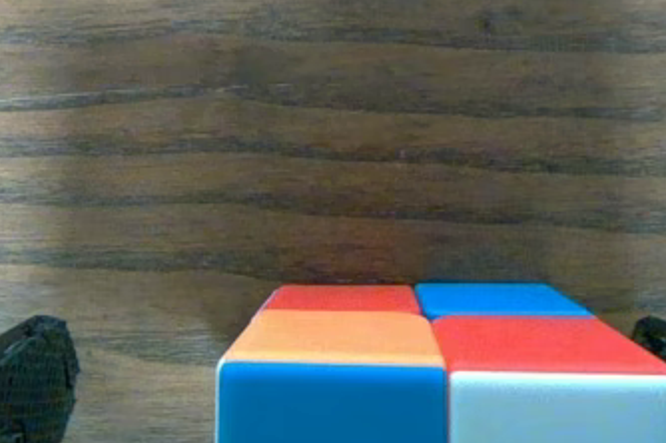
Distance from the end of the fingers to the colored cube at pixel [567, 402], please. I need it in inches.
1.5 in
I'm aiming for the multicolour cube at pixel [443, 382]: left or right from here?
Right
